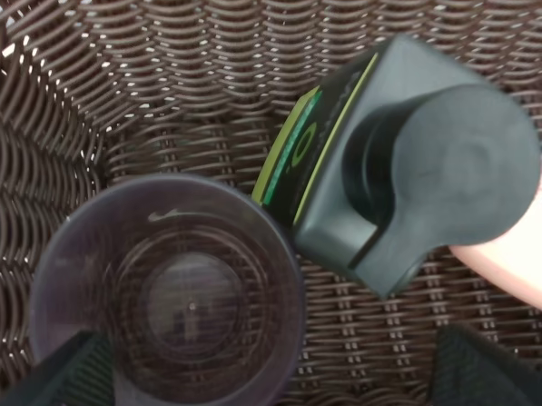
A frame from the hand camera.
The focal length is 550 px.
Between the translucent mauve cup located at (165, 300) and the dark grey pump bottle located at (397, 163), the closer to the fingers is the dark grey pump bottle.
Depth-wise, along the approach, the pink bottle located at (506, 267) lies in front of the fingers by 7.7 centimeters.
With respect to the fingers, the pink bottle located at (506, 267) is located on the right.
